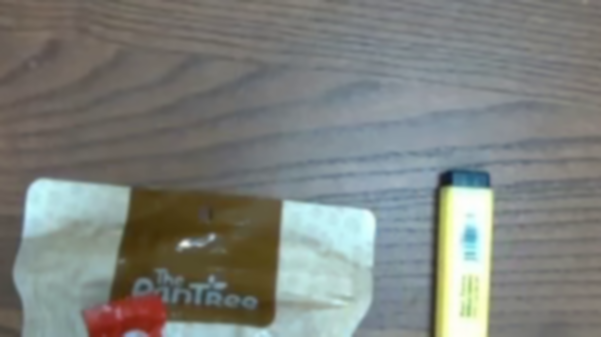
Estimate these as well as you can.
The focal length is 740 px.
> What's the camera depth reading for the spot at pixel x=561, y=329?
around 35.6 cm
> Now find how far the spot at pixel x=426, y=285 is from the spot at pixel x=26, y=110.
around 20.1 cm
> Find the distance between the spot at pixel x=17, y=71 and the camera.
around 35.2 cm
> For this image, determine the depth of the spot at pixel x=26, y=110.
around 35.1 cm
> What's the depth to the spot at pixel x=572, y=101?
around 36.8 cm
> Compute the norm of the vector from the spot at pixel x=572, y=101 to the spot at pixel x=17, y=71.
around 26.4 cm
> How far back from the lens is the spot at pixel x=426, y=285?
around 35.4 cm
